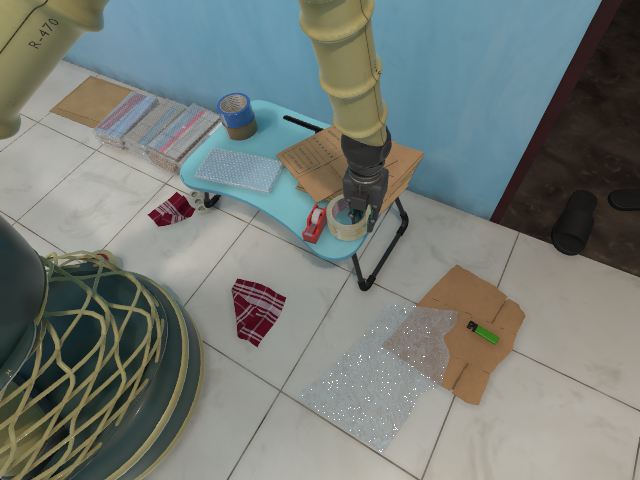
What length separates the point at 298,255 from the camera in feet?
4.042

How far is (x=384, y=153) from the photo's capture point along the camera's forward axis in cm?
64.1

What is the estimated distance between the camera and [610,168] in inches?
50.93

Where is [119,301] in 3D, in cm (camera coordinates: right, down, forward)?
(-50.5, 15.5, 95.8)

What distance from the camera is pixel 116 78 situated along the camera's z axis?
5.939ft

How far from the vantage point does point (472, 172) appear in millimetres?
1109

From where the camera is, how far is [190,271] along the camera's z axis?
48.77 inches

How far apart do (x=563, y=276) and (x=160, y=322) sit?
1.116 metres

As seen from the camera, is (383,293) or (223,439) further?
(383,293)

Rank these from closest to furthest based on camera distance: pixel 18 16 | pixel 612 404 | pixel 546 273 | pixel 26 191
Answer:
pixel 18 16
pixel 612 404
pixel 546 273
pixel 26 191

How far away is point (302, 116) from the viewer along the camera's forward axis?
1189 mm

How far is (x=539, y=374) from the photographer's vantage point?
3.223ft

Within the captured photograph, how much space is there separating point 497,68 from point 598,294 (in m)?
0.704

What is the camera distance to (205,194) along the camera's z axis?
1.273m

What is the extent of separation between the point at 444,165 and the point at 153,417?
1.016m

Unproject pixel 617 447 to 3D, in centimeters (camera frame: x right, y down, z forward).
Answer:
(69.3, 48.3, 88.6)

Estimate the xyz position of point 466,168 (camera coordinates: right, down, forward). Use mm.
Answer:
(427, -208, 1109)

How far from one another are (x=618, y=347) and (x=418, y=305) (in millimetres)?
517

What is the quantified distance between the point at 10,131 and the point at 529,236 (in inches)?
49.85

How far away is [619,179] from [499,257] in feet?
1.730

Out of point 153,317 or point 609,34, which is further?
point 609,34

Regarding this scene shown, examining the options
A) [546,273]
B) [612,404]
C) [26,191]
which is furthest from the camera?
[26,191]

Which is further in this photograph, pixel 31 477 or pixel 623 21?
pixel 623 21
